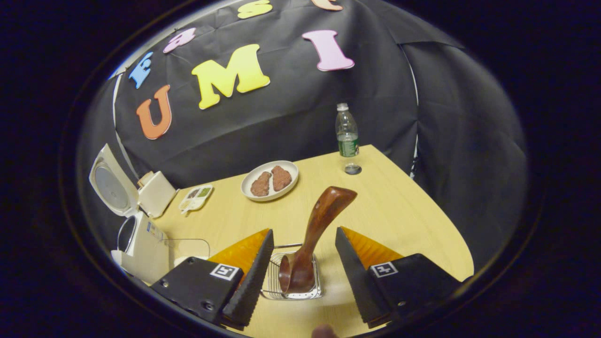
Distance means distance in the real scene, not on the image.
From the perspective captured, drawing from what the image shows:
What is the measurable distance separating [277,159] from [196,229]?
0.49 m

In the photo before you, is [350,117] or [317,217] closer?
[317,217]

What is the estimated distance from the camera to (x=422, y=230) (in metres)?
0.21

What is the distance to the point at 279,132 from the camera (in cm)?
64.7

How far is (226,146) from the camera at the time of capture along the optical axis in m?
0.64

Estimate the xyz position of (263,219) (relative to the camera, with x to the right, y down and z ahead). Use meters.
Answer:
(-0.098, 0.139, 0.364)

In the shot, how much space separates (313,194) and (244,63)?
700mm

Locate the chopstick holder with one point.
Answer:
(307, 295)

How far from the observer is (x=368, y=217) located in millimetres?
295

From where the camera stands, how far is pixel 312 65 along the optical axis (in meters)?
0.51

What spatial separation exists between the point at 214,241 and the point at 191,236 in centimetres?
11.2

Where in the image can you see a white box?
(156, 193)

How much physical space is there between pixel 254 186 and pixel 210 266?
1.440 feet

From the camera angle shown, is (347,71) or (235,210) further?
(347,71)

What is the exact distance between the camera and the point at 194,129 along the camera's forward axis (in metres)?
0.58

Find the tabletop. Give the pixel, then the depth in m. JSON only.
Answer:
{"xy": [398, 211], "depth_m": 0.278}

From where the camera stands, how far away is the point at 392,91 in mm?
576

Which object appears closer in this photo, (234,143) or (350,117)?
(350,117)

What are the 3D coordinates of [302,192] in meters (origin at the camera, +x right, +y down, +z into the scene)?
(0.002, 0.065, 0.428)

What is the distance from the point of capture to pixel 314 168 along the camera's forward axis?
52.3 centimetres
